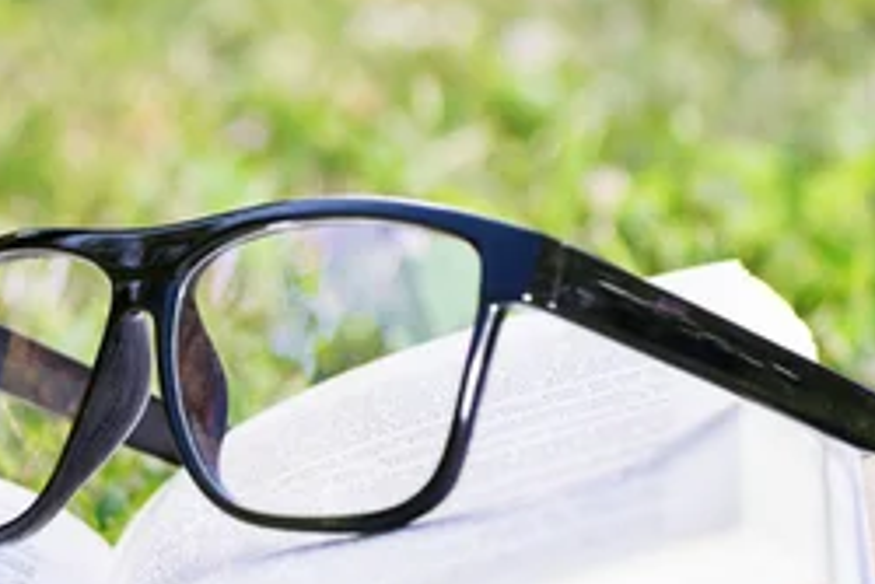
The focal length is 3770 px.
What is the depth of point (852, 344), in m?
0.688
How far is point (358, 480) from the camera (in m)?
0.520
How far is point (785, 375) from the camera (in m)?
0.488
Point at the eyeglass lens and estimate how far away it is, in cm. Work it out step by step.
Position in the image: (327, 361)
Edge pixels: (222, 487), (439, 232)
Apparent size = sqrt((439 - 222)^2 + (487 - 232)^2) = 335 px
Real size: about 4.9 cm
Depth = focal length * real size / apparent size = 3770 * 4.9 / 335 = 55.1 cm
